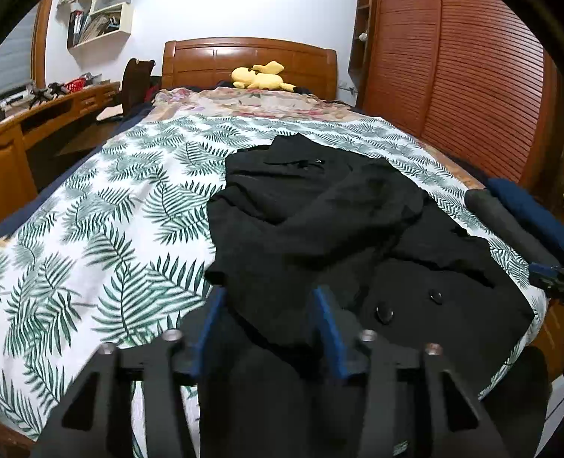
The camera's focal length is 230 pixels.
> Which one is farther, camera-wise: point (79, 224) or point (325, 186)? Return JSON.
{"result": "point (325, 186)"}
> Does point (232, 181) fall at a range of less than 78 cm from the camera? Return JSON.
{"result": true}
> how much further back is point (454, 204) compared to point (269, 312)
[centimetres] Return JSON.
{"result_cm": 28.4}
> distance from camera to point (210, 264) (centimetres)? Return JSON.
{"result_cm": 23.9}
> Point (165, 221) is how far from the camera (centimetres)? Return JSON.
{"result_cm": 29.6}
> Could you tell me how far apart point (269, 312) and point (454, 204) really are (centimetres)? Return JSON.
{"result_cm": 56.1}
